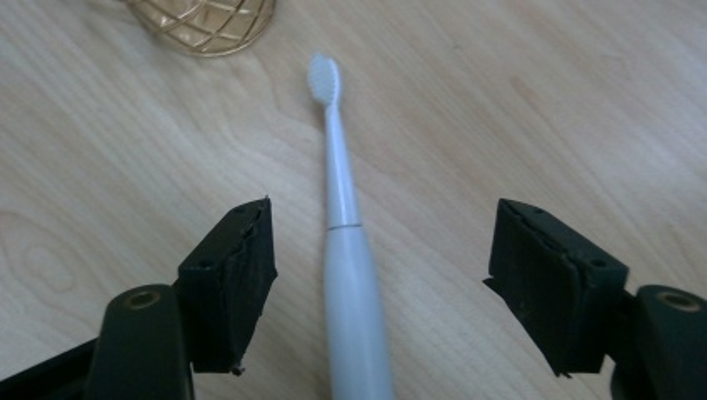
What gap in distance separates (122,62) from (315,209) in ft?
0.375

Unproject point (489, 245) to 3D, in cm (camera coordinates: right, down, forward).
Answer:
(6.8, 2.3, 18.0)

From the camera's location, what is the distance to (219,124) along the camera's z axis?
0.171 metres

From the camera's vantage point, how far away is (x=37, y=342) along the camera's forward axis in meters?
0.143

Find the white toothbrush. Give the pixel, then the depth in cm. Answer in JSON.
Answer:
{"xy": [349, 275], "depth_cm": 15.2}

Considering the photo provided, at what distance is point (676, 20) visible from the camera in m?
0.225

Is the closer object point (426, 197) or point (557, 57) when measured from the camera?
point (426, 197)

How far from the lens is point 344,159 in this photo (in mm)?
168

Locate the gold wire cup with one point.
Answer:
(204, 25)

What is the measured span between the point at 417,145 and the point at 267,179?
76 millimetres

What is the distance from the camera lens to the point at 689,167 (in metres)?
0.206

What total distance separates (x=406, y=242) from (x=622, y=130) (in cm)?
14.4

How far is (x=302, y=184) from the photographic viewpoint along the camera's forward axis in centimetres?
17.1

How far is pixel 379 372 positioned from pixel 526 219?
0.094 metres

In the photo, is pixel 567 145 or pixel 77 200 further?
pixel 567 145

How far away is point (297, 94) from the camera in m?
0.180

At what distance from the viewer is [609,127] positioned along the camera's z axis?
0.666 ft

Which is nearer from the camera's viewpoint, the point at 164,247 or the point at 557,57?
the point at 164,247

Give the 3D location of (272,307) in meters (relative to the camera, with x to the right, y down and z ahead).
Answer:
(-0.035, 0.047, 0.159)
